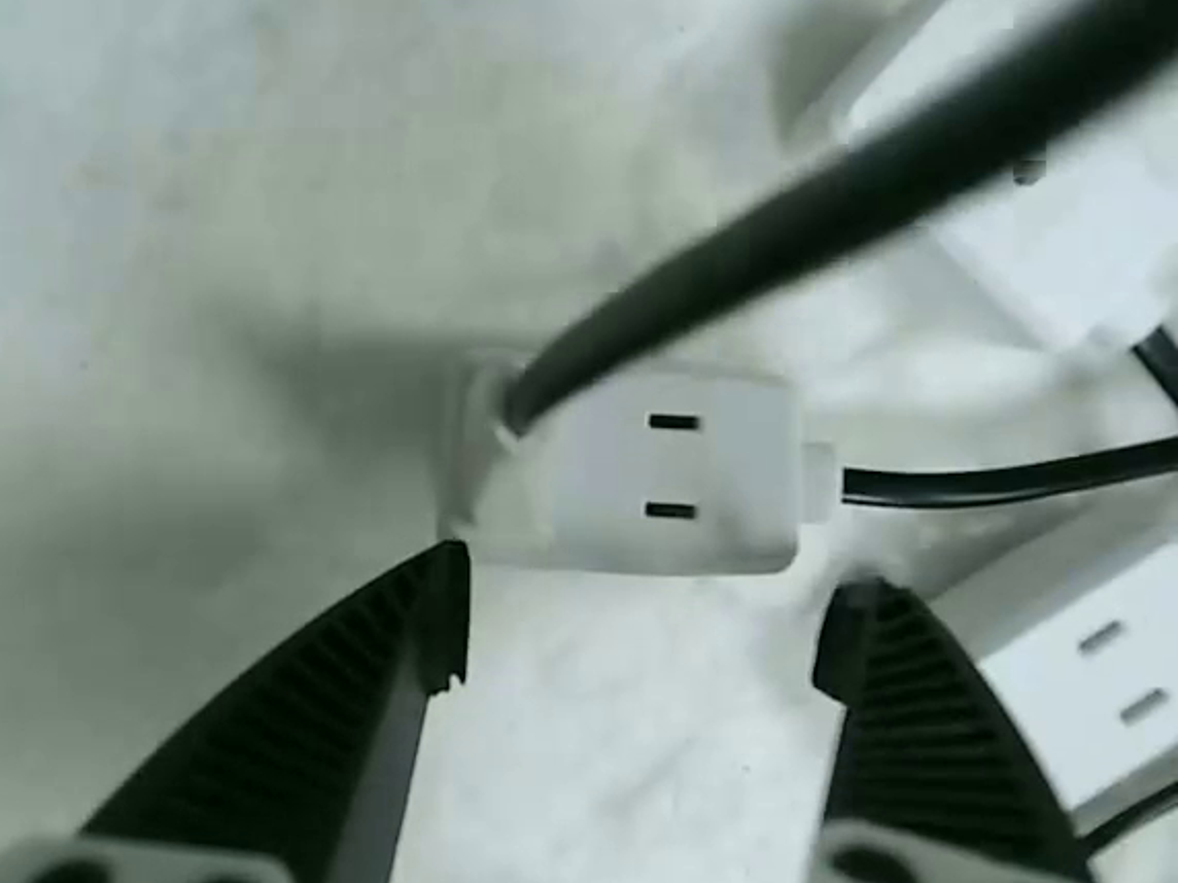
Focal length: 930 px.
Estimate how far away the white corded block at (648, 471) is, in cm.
13.0
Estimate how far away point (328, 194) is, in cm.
14.2
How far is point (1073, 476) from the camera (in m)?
0.137
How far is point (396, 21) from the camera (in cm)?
14.2
